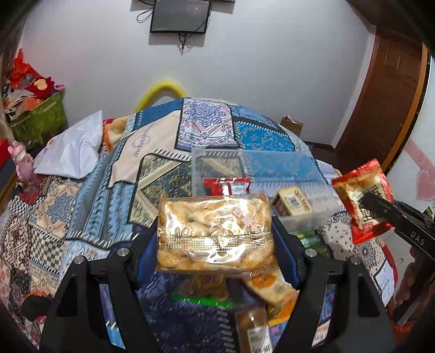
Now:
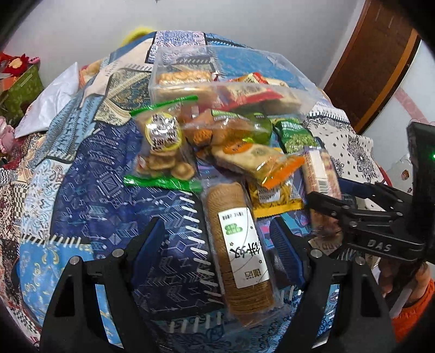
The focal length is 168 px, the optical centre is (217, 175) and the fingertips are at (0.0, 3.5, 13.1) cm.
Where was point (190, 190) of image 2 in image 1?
[225, 307]
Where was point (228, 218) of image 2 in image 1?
[253, 333]
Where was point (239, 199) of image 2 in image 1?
[261, 320]
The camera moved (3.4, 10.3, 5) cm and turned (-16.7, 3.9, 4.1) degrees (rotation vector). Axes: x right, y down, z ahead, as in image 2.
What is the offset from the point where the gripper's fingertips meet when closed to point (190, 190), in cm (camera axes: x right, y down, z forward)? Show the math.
Match in image 1: (225, 307)
Lens distortion: too large to triangulate
Estimated depth ≈ 16.4 cm
Right of the camera = (x - centre x) * depth / focal length = (190 - 217) * 16.4 / 168 = -2.6 cm
Down from the camera = (y - centre y) * depth / focal length = (190 - 175) * 16.4 / 168 = 1.5 cm
From the fingertips = (right, down, depth) - fingertips = (-2.6, 1.5, 16.4) - (0.0, 3.5, 13.1) = (-2.6, -2.0, 3.3) cm
Between the fingers? no
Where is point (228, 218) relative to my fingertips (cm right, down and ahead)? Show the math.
Match in image 1: (253, 333)
Lens distortion: too large to triangulate
Estimated depth ≈ 12.2 cm
Right of the camera = (x - centre x) * depth / focal length = (228 - 217) * 12.2 / 168 = 0.8 cm
Down from the camera = (y - centre y) * depth / focal length = (218 - 175) * 12.2 / 168 = 3.1 cm
From the fingertips = (right, down, depth) - fingertips = (0.8, 3.1, 12.2) - (0.0, 3.5, 13.1) = (0.8, -0.4, -0.9) cm
Between the fingers? yes
